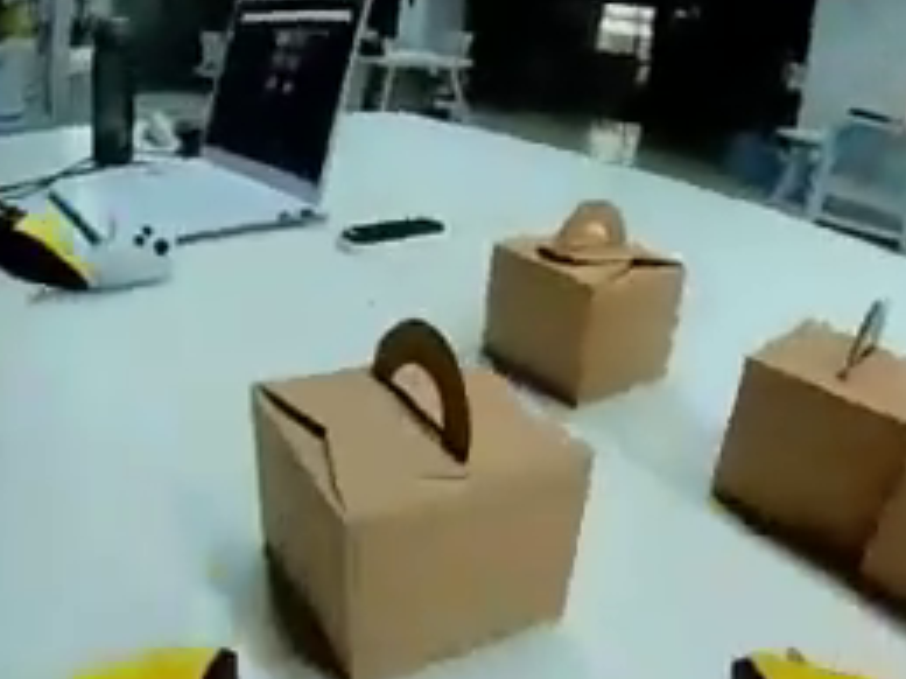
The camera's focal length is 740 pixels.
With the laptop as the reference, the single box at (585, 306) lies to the right in the picture.
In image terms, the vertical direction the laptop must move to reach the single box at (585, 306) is down.
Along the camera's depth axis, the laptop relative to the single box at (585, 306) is farther.
